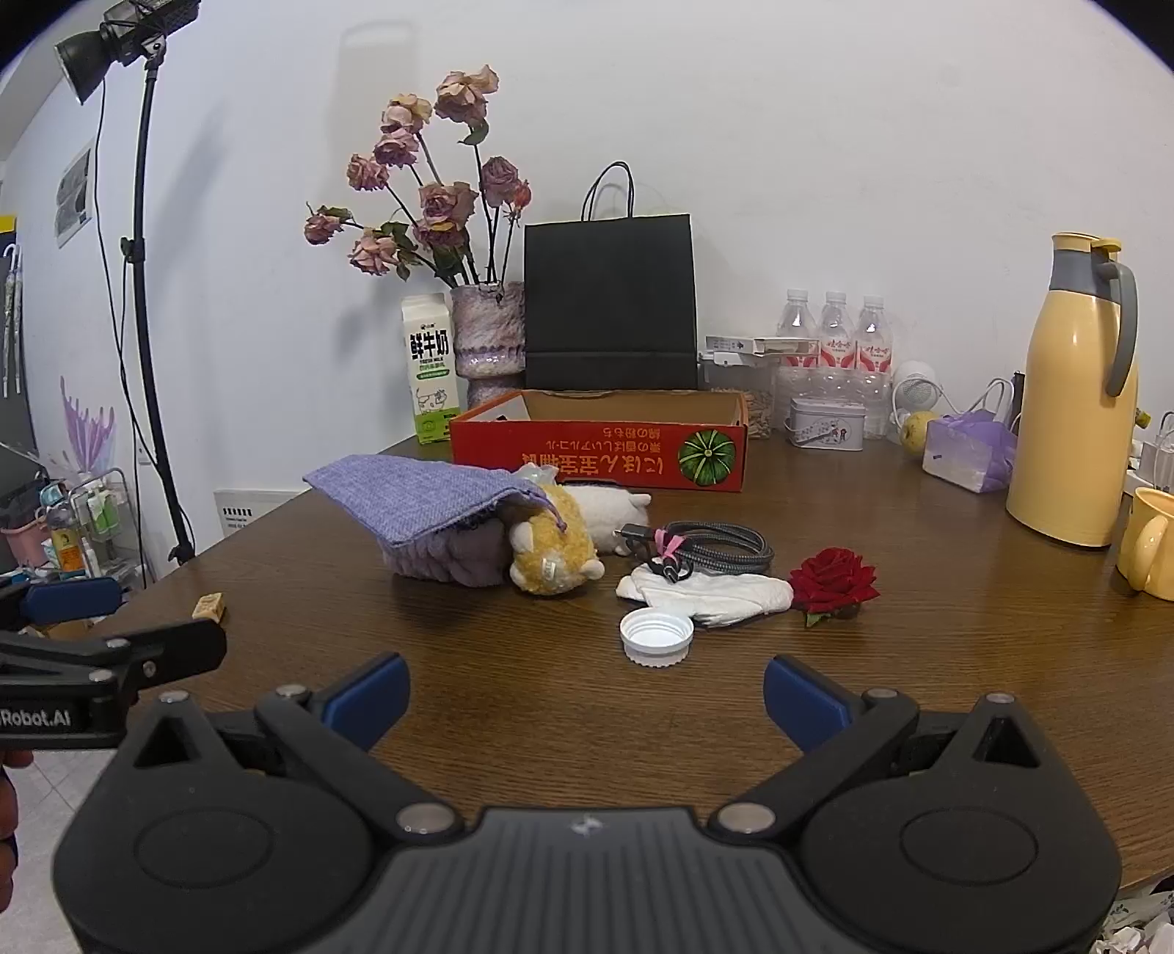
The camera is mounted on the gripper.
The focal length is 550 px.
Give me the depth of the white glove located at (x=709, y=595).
Close to 34 centimetres.

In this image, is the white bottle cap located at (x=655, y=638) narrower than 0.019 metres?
no

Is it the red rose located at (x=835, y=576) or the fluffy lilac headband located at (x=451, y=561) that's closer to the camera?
The red rose is nearer.

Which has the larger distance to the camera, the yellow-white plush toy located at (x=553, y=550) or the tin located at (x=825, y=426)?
The tin is the more distant one.

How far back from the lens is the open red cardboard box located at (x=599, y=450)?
Somewhere near 57 centimetres.

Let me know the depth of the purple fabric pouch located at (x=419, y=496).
29 centimetres or so.

